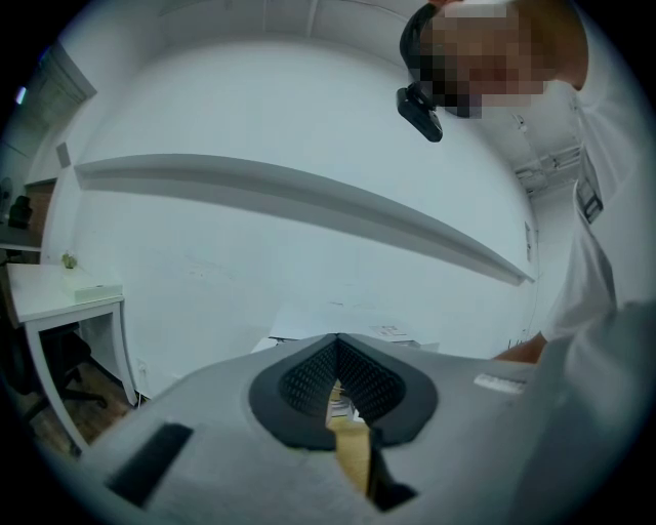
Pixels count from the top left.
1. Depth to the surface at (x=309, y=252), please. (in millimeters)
About 714 mm.
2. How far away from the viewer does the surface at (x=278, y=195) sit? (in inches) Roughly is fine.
About 27 in.
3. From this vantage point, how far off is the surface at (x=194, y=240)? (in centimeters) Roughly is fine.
About 59 cm.
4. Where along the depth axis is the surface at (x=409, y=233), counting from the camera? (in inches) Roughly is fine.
About 33 in.
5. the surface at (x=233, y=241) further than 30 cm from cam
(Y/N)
Y.
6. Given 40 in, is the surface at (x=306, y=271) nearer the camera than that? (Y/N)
Y.
